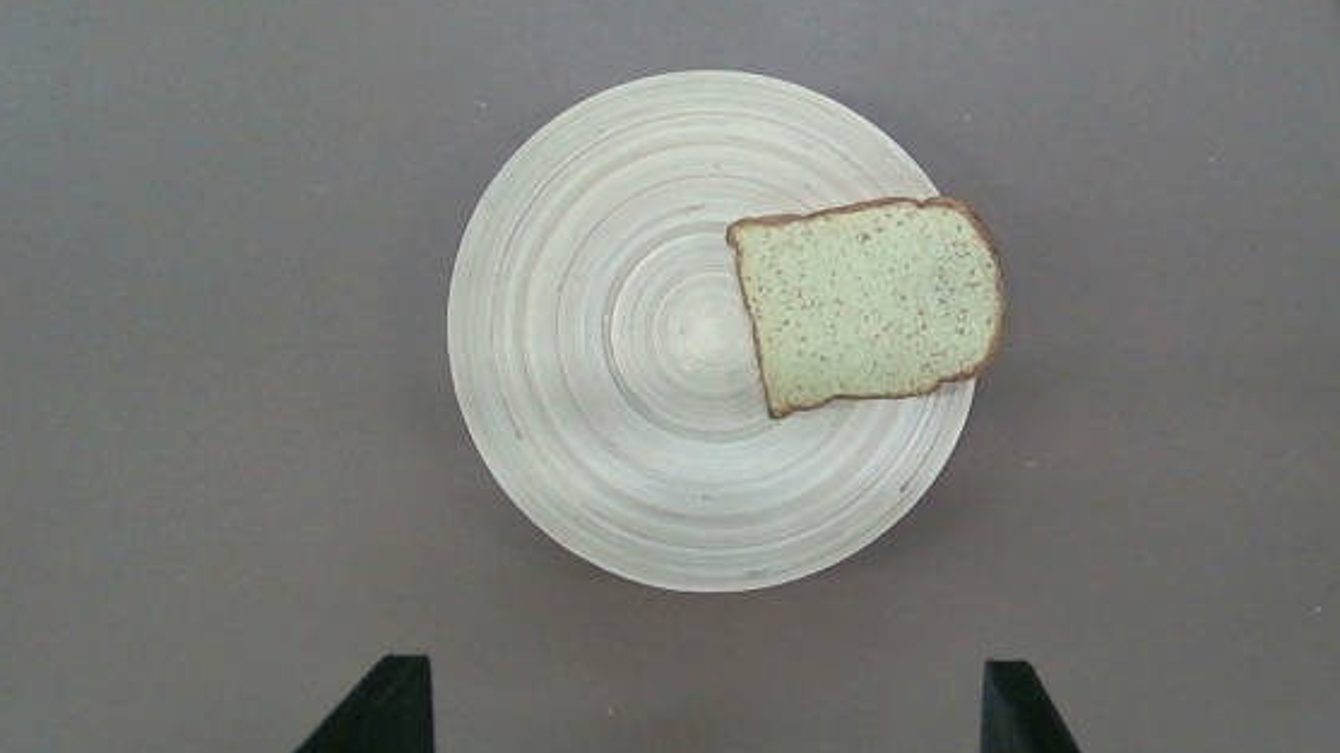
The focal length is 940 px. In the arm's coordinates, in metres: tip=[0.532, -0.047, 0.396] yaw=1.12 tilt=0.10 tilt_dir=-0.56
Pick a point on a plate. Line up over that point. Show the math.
Plate: pixel (600, 333)
Where the gripper would land: (759, 312)
Offset right in the picture ≈ -0.093 m
Offset up in the picture ≈ -0.014 m
Picture right, in the arm's axes = (cos(yaw), sin(yaw)) = (cos(1.12), sin(1.12)) = (0.436, 0.900)
Picture up, in the arm's axes = (-sin(yaw), cos(yaw)) = (-0.900, 0.436)
Move = offset right × picture right + offset up × picture up = -0.093 × (0.436, 0.900) + (-0.014) × (-0.900, 0.436) = (-0.028, -0.090) m
Target = tip + move = (0.532, -0.047) + (-0.028, -0.090) = (0.504, -0.137) m
Length of the move = √((-0.028)² + (-0.090)²) = 0.094 m
Lined up already (within 0.02 m)? 0.094 ≥ 0.02, so no
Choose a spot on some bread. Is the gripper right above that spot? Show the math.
Bread: pixel (872, 297)
Where the gripper would land: (759, 312)
Offset right in the picture ≈ 0.063 m
Offset up in the picture ≈ 0.010 m
Picture right, in the arm's axes = (cos(yaw), sin(yaw)) = (cos(1.12), sin(1.12)) = (0.436, 0.900)
Picture up, in the arm's axes = (-sin(yaw), cos(yaw)) = (-0.900, 0.436)
Move = offset right × picture right + offset up × picture up = 0.063 × (0.436, 0.900) + 0.010 × (-0.900, 0.436) = (0.018, 0.061) m
Target = tip + move = (0.532, -0.047) + (0.018, 0.061) = (0.550, 0.014) m
Length of the move = √(0.018² + 0.061²) = 0.064 m
Lined up (within 0.02 m)? 0.064 ≥ 0.02, so no
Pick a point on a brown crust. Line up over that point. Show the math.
Brown crust: pixel (941, 200)
Where the gripper would land: (759, 312)
Offset right in the picture ≈ 0.098 m
Offset up in the picture ≈ 0.062 m
Picture right, in the arm's axes = (cos(yaw), sin(yaw)) = (cos(1.12), sin(1.12)) = (0.436, 0.900)
Picture up, in the arm's axes = (-sin(yaw), cos(yaw)) = (-0.900, 0.436)
Move = offset right × picture right + offset up × picture up = 0.098 × (0.436, 0.900) + 0.062 × (-0.900, 0.436) = (-0.013, 0.115) m
Target = tip + move = (0.532, -0.047) + (-0.013, 0.115) = (0.519, 0.068) m
Length of the move = √((-0.013)² + 0.115²) = 0.116 m
Lined up already (within 0.02 m)? 0.116 ≥ 0.02, so no
